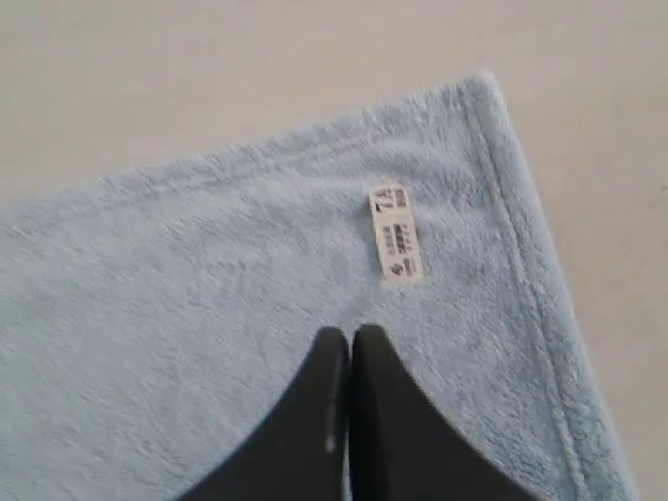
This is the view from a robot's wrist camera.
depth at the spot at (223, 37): 39.3 centimeters
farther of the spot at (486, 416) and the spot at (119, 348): The spot at (119, 348)
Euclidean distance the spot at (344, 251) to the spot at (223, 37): 17.7 centimeters
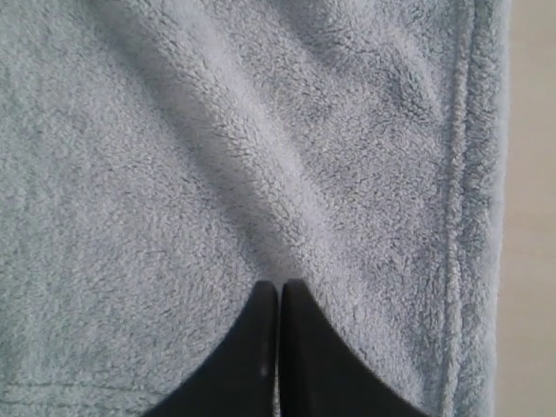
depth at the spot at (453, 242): 18.9 centimeters
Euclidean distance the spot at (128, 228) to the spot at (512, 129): 15.9 centimeters
